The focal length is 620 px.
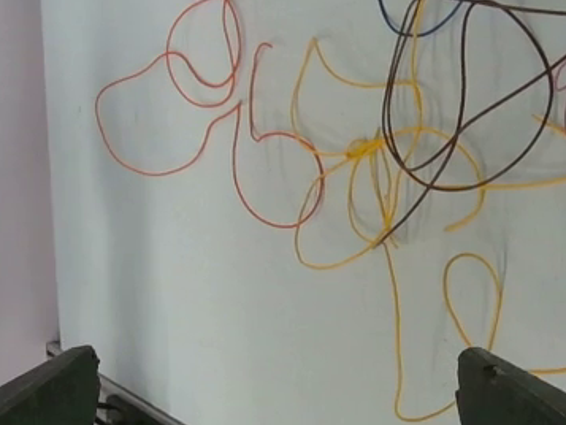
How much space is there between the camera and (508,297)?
34.4 cm

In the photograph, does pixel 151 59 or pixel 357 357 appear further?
pixel 151 59

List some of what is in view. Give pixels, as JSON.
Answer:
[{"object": "dark brown cable", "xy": [512, 73]}]

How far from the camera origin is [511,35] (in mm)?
339

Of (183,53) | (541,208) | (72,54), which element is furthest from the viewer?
(72,54)

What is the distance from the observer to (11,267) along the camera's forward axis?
866 mm

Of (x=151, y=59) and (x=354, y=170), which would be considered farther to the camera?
(x=151, y=59)

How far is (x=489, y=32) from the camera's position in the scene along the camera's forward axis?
1.145ft

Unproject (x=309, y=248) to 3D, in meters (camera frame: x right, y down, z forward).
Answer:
(0.020, 0.027, 0.464)

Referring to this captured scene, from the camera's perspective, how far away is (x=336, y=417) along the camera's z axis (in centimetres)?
45.2

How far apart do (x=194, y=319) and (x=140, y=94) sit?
0.235m

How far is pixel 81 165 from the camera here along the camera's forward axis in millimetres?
762

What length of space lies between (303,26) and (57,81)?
45.5 cm

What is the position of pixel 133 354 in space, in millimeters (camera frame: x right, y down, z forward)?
(-170, 162, 696)

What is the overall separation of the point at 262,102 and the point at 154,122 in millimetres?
168

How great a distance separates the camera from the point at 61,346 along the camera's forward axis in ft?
2.852

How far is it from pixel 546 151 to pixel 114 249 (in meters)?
0.512

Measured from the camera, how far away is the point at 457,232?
0.368 meters
